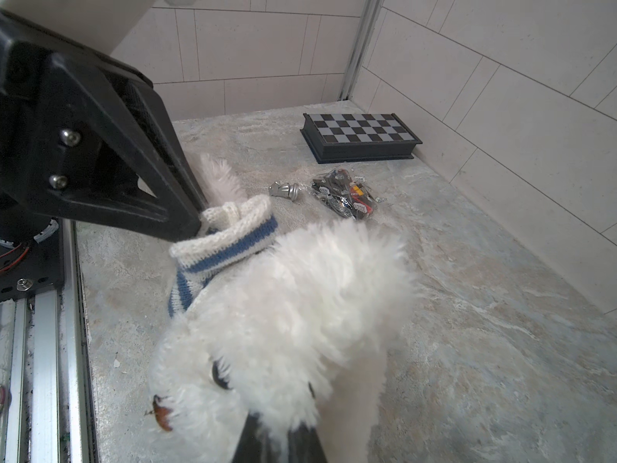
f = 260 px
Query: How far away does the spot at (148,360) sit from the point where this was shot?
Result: 26.2 cm
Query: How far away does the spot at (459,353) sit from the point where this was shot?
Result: 37.0 cm
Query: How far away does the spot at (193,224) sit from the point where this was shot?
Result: 11.8 cm
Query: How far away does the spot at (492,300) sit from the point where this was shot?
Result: 44.6 cm
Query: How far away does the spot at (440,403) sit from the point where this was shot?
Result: 32.2 cm
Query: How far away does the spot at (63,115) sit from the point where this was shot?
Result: 9.6 cm
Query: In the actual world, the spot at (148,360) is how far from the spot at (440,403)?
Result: 34.4 cm
